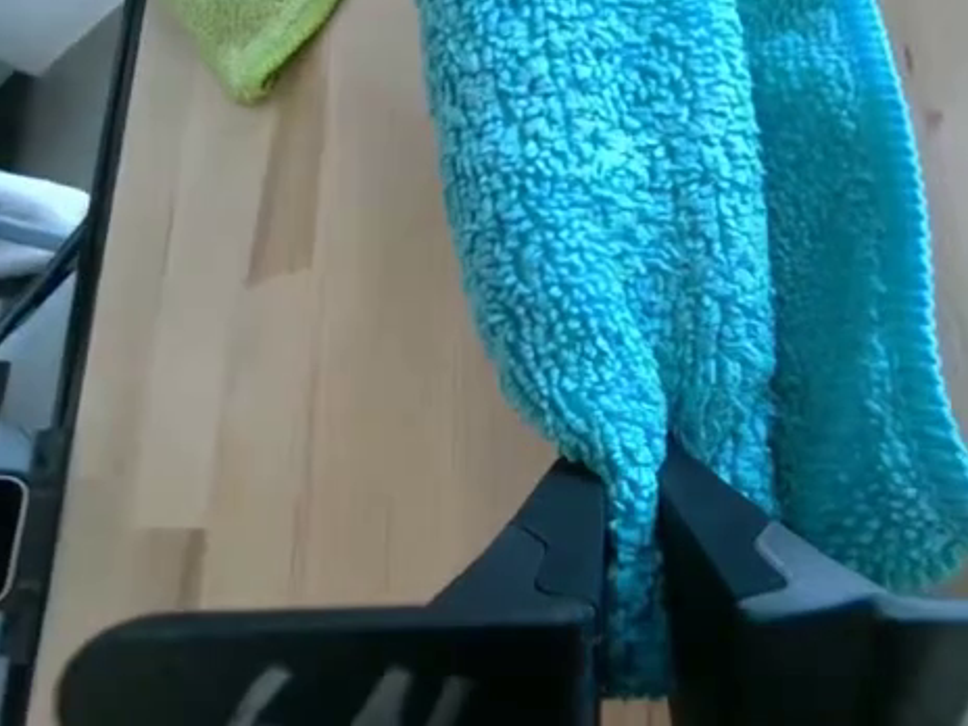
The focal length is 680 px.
Query: Would shoving the lime-green towel at pixel 251,15 leftward bring it closer to the middle of the picture?
A. yes
B. no
Result: B
Query: To slide the lime-green towel at pixel 251,15 away from the centre of the photo, which side of it should I push, right or left?
A. right
B. left
Result: A
Query: Moving sideways, through which edge could the teal towel at pixel 679,159 leave the frame only after the longer trip: left or right?
A. left
B. right
Result: A
